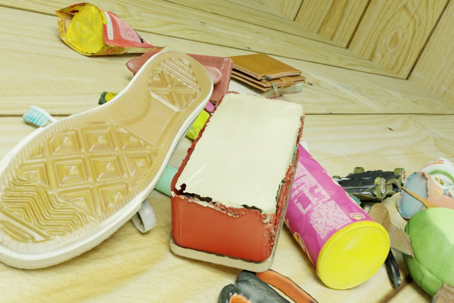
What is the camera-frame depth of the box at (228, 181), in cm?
44.5
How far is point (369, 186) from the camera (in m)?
0.661
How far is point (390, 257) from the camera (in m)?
0.581
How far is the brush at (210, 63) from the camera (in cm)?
73.0
